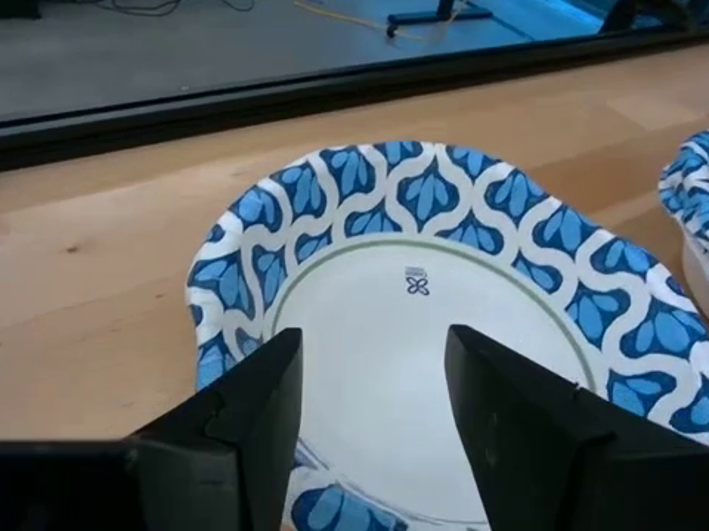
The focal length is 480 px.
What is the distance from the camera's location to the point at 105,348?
0.583 feet

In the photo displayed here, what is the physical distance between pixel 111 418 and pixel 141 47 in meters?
2.631

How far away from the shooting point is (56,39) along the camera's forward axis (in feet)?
7.353

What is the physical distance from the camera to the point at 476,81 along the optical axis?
15.99 inches

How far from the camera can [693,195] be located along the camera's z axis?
217mm

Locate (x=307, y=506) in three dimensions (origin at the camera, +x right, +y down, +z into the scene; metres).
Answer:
(-0.013, 0.065, 0.127)

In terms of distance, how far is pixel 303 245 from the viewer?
0.687 feet

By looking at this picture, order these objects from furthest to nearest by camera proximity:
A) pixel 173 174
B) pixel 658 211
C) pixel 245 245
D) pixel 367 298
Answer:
1. pixel 658 211
2. pixel 173 174
3. pixel 367 298
4. pixel 245 245

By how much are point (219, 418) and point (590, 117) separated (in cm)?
42.2

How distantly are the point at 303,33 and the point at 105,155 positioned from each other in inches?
112.75

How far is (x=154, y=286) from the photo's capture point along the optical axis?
0.665 ft

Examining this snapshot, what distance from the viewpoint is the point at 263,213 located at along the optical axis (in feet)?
0.604

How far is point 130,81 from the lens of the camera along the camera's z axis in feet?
6.842

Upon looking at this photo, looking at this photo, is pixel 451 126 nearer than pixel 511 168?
No

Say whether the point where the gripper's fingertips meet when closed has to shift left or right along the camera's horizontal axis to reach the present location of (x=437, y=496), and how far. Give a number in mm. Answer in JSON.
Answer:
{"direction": "right", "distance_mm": 26}

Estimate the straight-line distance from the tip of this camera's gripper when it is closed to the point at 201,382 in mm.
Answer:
52

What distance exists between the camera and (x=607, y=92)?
0.446m

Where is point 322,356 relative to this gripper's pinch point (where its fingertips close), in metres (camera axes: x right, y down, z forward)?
(-0.016, 0.016, 0.082)

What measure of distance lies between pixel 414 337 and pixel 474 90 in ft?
0.877

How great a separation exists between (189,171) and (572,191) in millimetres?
239

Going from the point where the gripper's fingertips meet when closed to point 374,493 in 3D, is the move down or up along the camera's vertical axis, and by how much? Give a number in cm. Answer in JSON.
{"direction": "down", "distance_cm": 5.7}

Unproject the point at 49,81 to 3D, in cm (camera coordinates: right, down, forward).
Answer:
(-131.5, -79.3, 196.8)

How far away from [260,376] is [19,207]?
0.208 meters

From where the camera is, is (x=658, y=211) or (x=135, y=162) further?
(x=658, y=211)

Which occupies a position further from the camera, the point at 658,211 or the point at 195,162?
the point at 658,211

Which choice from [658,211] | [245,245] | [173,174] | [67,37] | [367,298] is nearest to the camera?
[245,245]

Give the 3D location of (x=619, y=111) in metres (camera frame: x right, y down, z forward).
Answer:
(0.225, -0.131, 0.422)
